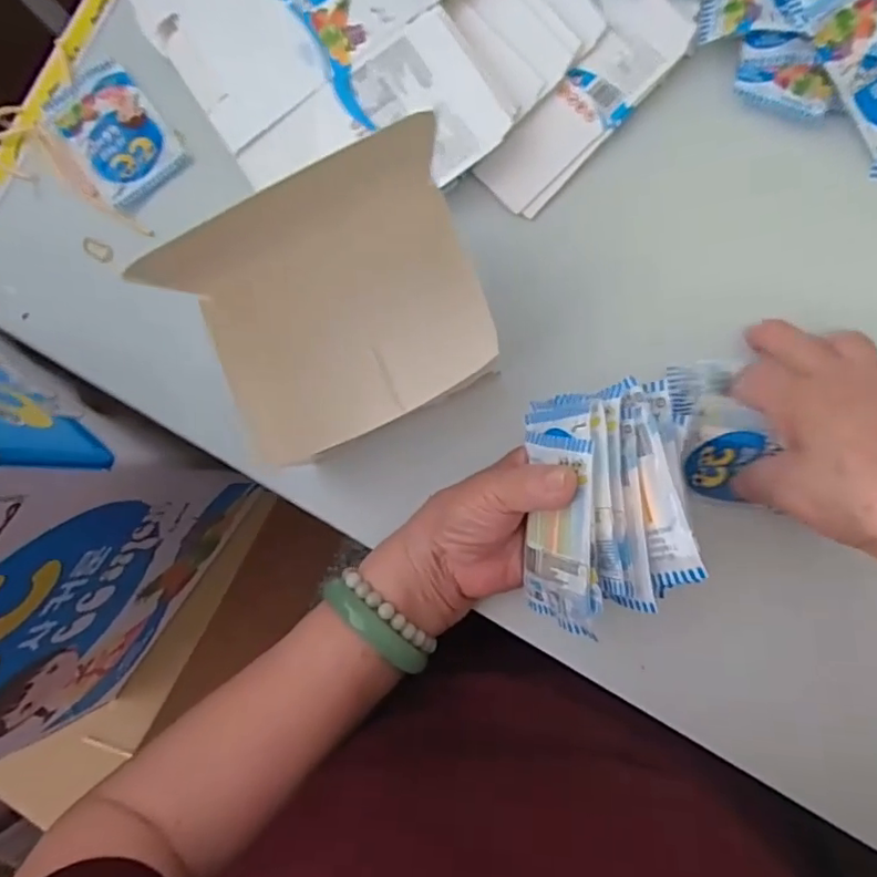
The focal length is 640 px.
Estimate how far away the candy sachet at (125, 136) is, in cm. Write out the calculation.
Edges: (73, 81), (156, 191)
Physical size ~ 9.9 cm
Apparent size = sqrt((156 - 73)**2 + (191 - 81)**2) = 138 px
Distance from the camera = focal length * physical size / apparent size = 640 * 9.9 / 138 = 45.9 cm
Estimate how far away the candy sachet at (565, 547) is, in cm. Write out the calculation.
Edges: (561, 429), (561, 627)
Physical size ~ 10.5 cm
Apparent size = 627 - 429 = 198 px
Distance from the camera = focal length * physical size / apparent size = 640 * 10.5 / 198 = 33.9 cm
